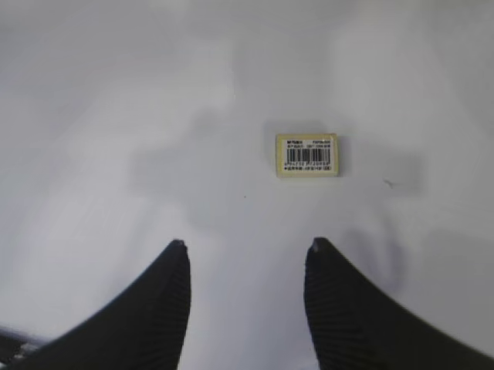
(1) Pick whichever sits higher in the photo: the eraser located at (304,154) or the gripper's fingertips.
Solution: In the photo, the eraser located at (304,154) appears higher than the gripper's fingertips.
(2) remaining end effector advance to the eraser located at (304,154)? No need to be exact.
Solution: 9 cm or so.
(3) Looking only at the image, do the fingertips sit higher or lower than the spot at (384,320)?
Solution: In the image, the fingertips appear higher than the spot at (384,320).
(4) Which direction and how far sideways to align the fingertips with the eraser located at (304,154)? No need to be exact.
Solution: Maybe 3 cm right.
